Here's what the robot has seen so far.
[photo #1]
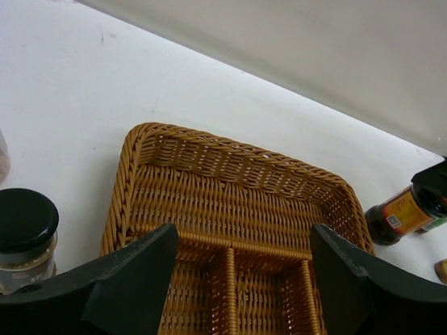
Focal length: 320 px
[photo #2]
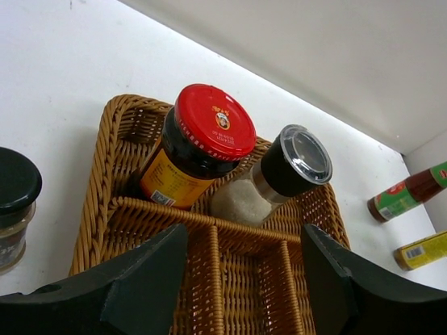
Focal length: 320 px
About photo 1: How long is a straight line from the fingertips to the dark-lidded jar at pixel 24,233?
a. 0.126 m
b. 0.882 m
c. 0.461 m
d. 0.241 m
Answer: a
